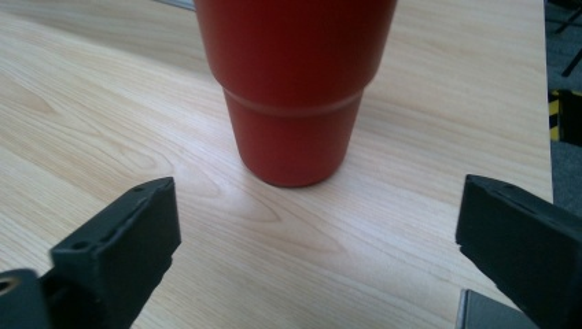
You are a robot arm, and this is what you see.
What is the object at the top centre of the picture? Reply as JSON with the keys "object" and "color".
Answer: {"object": "cup", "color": "red"}
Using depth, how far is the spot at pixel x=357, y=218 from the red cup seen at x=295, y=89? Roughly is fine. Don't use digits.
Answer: eighty-nine millimetres
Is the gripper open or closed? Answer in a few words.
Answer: It is open.
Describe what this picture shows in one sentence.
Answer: A red tapered cup stands on a light wood-grain table, with the dark fingers of an open gripper on either side in the foreground.
